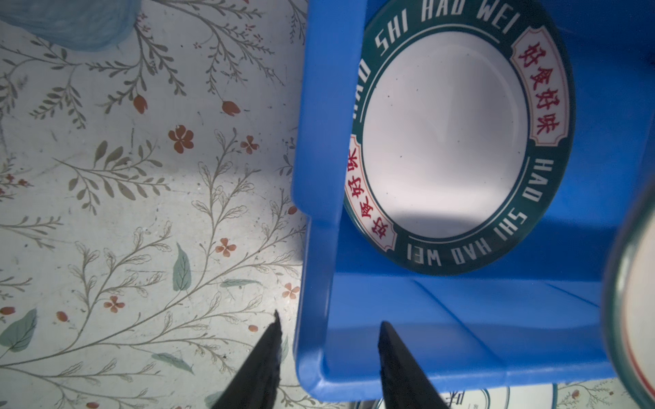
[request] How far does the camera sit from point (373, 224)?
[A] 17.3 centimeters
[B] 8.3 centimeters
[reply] A
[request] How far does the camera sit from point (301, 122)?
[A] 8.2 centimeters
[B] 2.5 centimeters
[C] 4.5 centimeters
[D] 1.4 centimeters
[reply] A
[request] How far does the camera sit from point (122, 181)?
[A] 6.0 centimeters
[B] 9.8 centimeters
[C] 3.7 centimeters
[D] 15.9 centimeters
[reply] D
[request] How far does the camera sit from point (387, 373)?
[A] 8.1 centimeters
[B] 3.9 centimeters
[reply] A
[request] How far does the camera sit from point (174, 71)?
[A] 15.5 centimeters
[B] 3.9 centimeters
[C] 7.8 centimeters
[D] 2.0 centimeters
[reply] A
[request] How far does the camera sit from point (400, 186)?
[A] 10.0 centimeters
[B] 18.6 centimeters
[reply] B
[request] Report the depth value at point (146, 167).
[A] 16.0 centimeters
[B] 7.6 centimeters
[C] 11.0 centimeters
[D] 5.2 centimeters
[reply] A
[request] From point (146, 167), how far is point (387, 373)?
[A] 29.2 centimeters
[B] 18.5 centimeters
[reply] B
